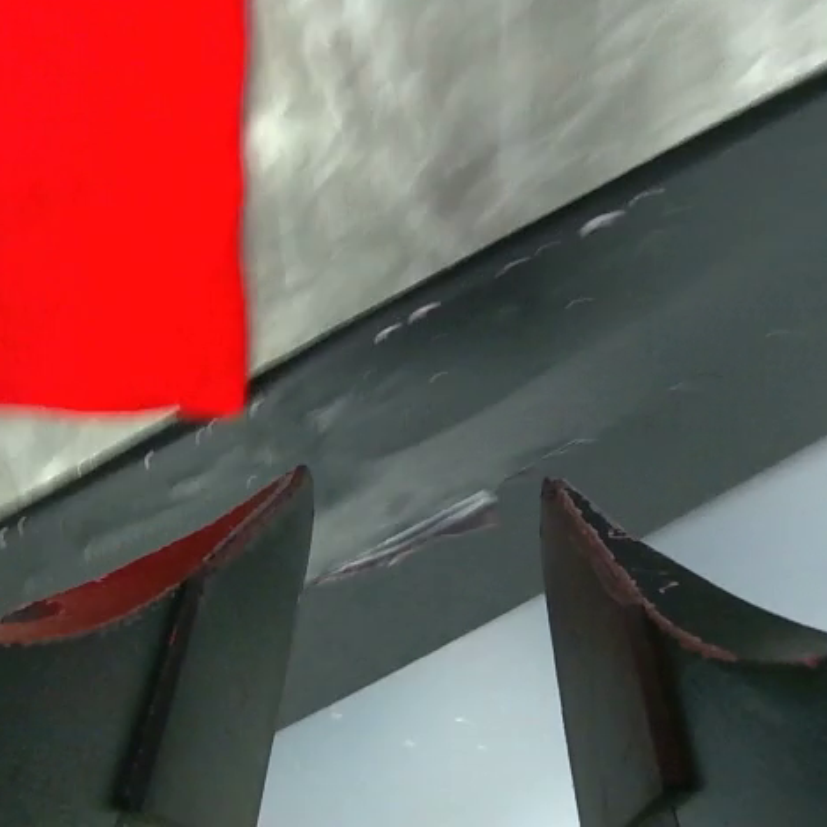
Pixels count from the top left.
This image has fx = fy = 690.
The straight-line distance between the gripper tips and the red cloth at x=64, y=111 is 11.0 cm.
